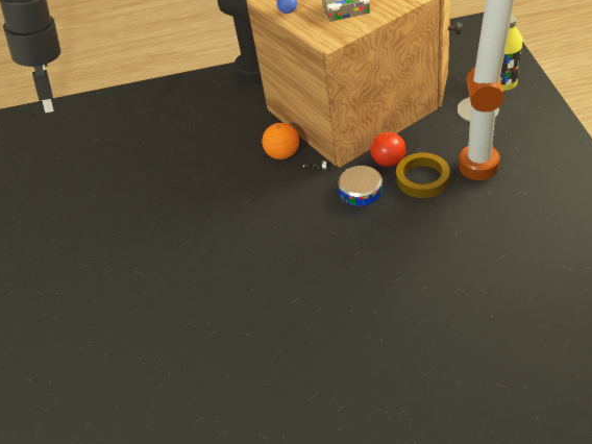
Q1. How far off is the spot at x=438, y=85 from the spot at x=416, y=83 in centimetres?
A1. approximately 8 centimetres

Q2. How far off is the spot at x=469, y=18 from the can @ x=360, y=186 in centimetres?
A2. approximately 67 centimetres

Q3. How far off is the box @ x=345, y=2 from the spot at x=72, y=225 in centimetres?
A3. approximately 70 centimetres

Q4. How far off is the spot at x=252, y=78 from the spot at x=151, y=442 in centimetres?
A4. approximately 89 centimetres

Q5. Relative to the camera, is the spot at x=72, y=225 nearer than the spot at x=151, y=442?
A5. nope

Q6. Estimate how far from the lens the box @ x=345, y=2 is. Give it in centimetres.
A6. approximately 132 centimetres

